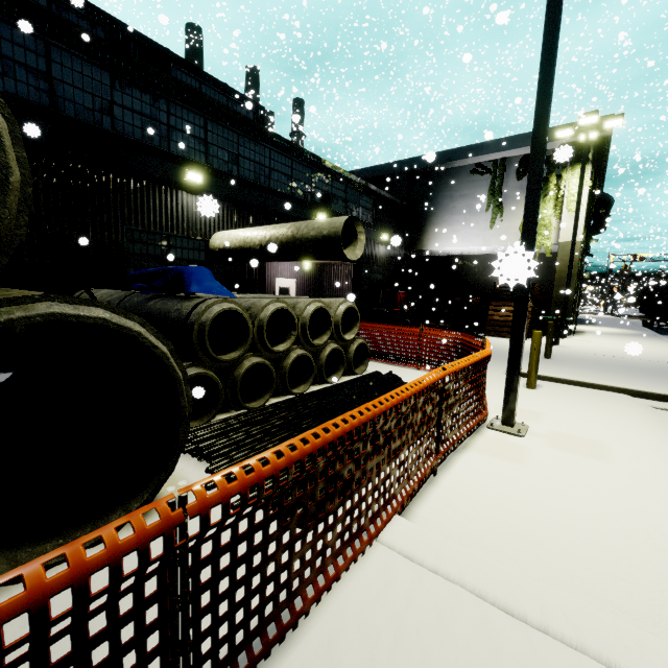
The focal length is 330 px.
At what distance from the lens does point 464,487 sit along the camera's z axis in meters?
3.57

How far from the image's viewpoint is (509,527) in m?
2.99

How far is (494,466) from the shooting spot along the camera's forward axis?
13.4 ft

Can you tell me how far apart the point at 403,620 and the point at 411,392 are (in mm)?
1540

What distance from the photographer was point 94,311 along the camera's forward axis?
246cm

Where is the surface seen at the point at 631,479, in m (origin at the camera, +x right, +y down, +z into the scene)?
(3.46, 1.69, 3.88)

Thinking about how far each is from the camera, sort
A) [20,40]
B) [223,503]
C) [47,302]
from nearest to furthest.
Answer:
[223,503], [47,302], [20,40]

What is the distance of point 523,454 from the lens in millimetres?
4383

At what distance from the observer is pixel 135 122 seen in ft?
29.5

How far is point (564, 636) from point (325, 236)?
7594 millimetres

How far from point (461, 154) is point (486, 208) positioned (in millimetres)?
3463

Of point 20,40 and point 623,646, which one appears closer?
point 623,646

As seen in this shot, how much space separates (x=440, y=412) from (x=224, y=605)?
2.58 meters

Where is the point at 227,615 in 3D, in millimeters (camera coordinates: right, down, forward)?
(-491, 1292, 1534)

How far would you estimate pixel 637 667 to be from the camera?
172 cm

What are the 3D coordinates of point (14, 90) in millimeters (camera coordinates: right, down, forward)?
(-6809, -5188, 7109)

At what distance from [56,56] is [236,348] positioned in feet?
27.3

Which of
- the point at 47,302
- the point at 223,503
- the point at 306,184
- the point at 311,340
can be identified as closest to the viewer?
the point at 223,503

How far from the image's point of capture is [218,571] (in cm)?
147

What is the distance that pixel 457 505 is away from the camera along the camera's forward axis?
10.7 feet

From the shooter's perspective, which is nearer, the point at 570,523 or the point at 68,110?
the point at 570,523

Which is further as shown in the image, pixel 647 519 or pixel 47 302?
pixel 647 519

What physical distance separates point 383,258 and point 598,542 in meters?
18.5
